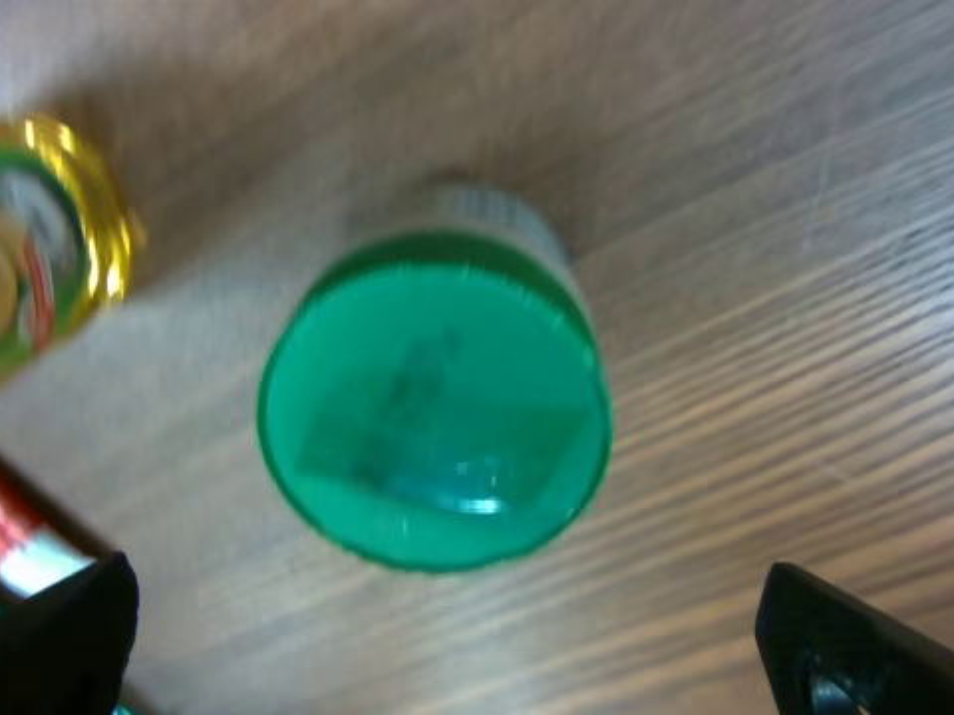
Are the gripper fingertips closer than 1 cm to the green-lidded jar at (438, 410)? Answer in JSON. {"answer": false}
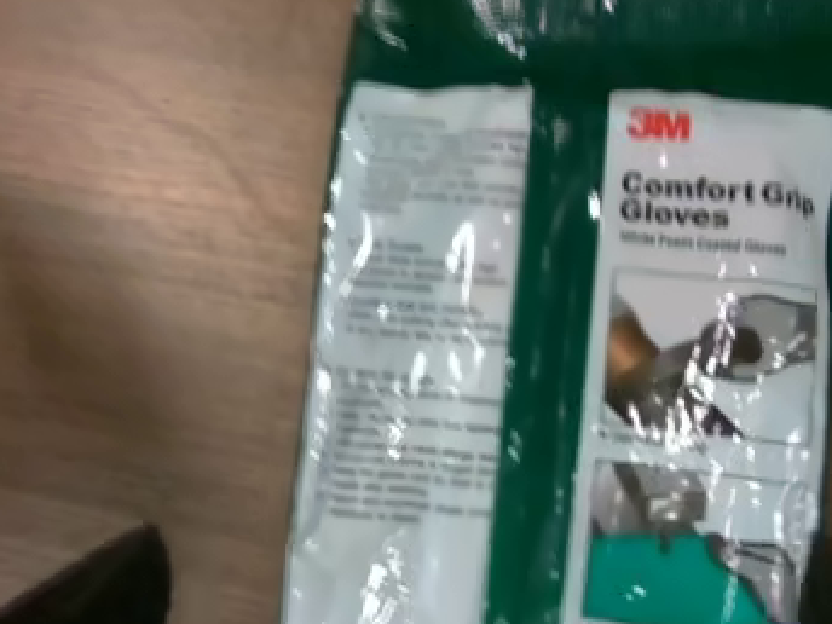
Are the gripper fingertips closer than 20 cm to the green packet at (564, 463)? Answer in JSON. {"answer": true}
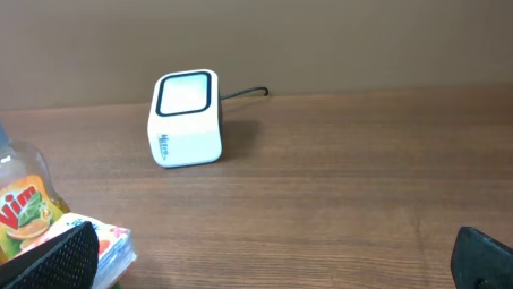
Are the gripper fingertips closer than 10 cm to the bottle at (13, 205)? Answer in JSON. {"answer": false}
